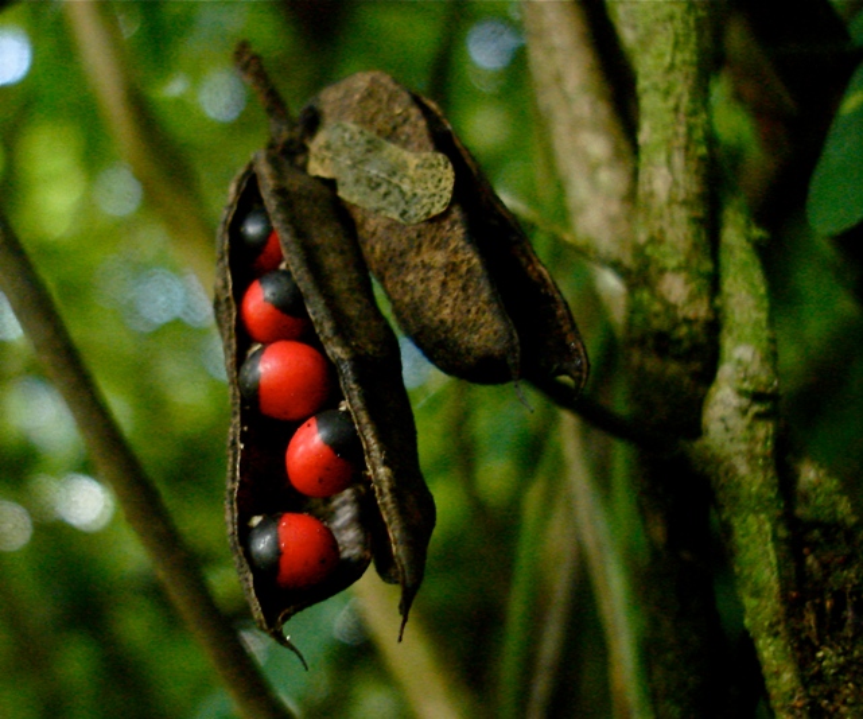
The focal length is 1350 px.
The shriveled pod near (361,383) is roughly 1.3 cm across.
Measured along its longest side, the seed cluster near (295,414) is about 2.8 cm.
